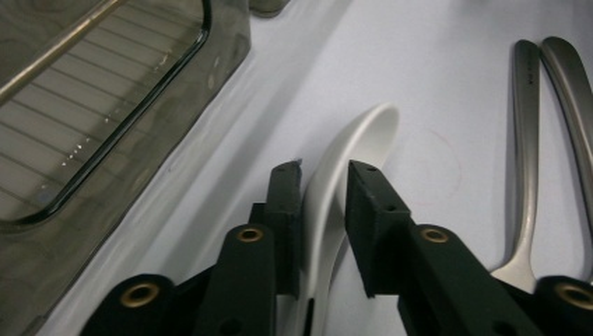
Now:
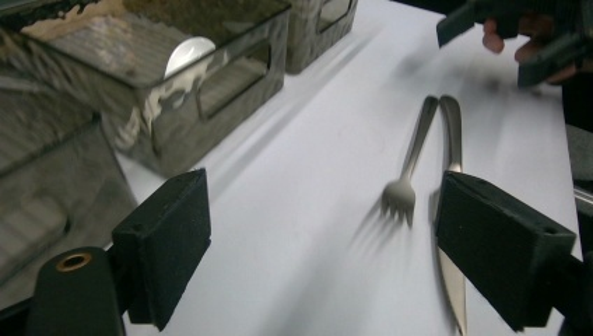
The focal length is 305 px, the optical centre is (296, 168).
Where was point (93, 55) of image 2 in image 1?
out of view
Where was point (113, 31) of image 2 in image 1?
out of view
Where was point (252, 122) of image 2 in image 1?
[193, 145]
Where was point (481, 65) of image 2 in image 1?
out of view
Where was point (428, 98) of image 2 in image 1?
[520, 47]
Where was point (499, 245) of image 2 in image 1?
on the gripper
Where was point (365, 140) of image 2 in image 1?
[425, 162]
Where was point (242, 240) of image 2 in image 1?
out of view
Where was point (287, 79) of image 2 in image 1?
[257, 28]
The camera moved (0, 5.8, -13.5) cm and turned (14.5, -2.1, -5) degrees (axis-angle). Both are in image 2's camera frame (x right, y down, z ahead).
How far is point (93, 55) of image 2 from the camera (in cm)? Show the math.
Same point in image 1: out of view, so can't triangulate
Depth by eye ≈ 30.5 cm
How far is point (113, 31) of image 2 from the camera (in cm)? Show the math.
Same point in image 1: out of view, so can't triangulate
Depth by eye ≈ 33.8 cm
